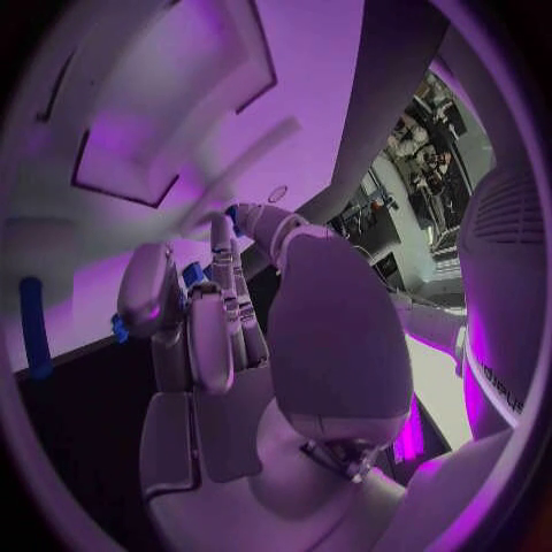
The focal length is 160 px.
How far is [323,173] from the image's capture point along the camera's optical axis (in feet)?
0.554

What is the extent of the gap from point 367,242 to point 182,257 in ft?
5.238

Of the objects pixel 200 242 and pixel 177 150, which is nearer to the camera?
pixel 177 150

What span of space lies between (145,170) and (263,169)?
0.268 ft

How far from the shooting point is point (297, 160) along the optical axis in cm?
11.8

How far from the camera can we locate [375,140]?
160 millimetres

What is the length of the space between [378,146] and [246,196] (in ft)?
0.766

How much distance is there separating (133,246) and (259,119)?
10.2cm

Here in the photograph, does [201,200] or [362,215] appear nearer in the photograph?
[201,200]

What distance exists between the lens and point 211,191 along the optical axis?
3.59 inches

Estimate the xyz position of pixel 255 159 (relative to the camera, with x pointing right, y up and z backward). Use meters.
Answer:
(-0.010, 0.060, -0.090)

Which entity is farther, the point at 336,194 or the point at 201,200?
the point at 336,194

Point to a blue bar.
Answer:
(35, 327)

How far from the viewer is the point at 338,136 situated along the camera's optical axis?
115 millimetres

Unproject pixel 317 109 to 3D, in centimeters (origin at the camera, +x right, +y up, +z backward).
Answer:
(3.0, 8.7, -7.7)

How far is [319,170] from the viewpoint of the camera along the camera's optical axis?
158mm

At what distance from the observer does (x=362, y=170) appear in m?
0.252

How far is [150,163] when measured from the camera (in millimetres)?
39
